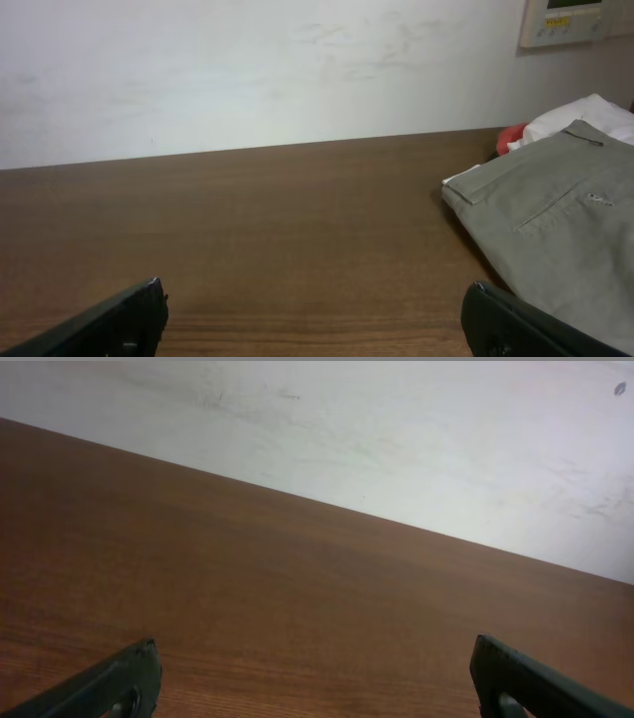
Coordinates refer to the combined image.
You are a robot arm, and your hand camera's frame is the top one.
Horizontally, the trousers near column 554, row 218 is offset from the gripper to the right.
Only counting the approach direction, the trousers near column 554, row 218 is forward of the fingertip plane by 203mm.
